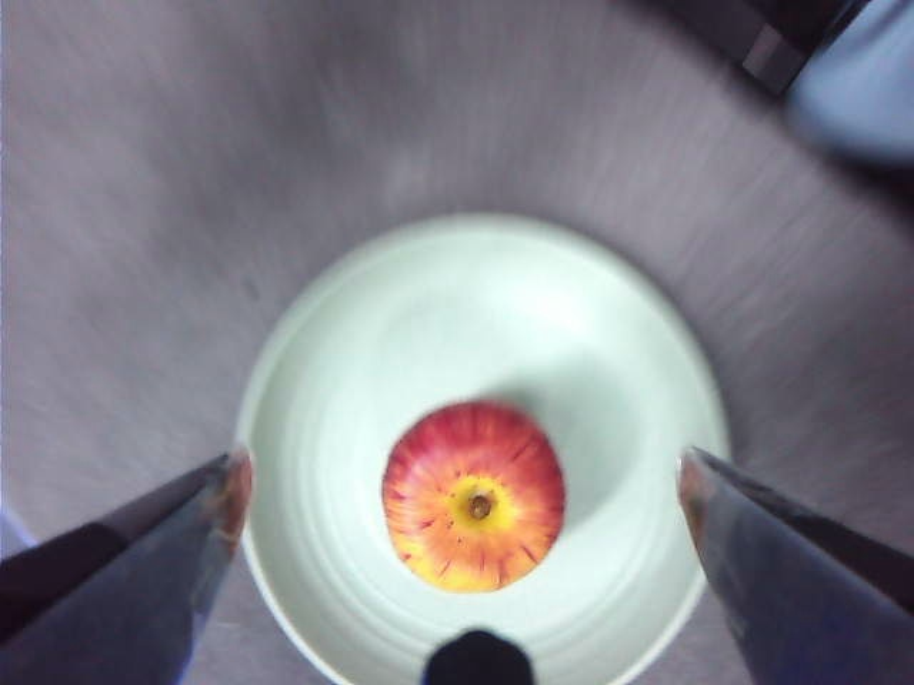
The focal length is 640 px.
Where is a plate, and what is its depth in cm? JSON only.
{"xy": [429, 330], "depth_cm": 28.6}
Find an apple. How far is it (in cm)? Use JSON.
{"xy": [474, 495], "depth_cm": 21.8}
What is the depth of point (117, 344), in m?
0.304
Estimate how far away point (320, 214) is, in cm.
30.5
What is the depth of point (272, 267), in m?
0.303
